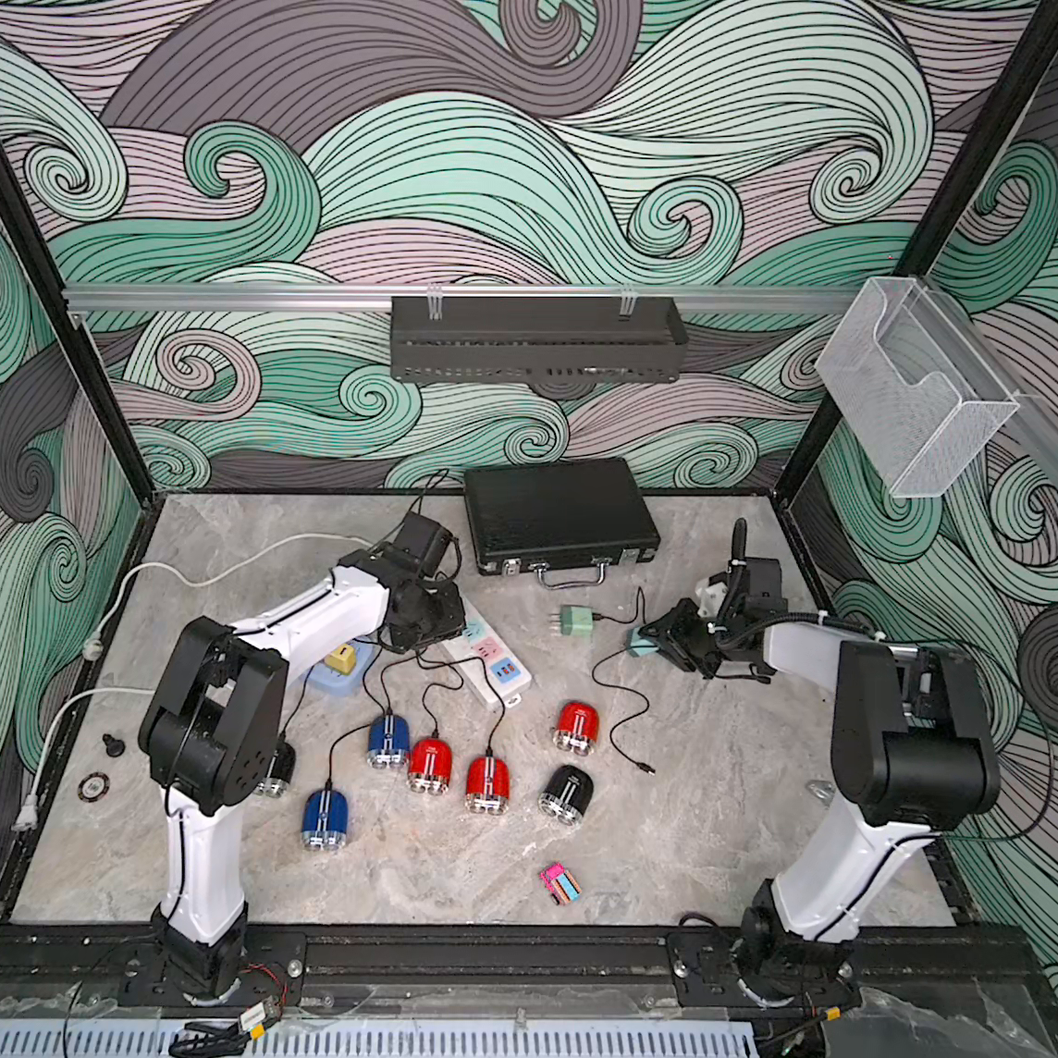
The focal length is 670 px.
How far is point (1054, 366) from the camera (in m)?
0.737
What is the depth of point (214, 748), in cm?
51.7
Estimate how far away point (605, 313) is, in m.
0.972
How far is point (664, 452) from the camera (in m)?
1.229
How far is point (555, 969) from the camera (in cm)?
75.8
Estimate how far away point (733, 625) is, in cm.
77.5
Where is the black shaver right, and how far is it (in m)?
(569, 792), 0.853 m
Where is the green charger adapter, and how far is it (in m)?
(571, 620), 1.031 m
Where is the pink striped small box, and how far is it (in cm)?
(559, 882), 78.5 cm
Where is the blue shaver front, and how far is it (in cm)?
(324, 815), 83.3 cm
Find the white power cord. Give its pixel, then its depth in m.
(91, 648), 1.051 m
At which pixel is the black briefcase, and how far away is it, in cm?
(562, 540), 107.1 cm
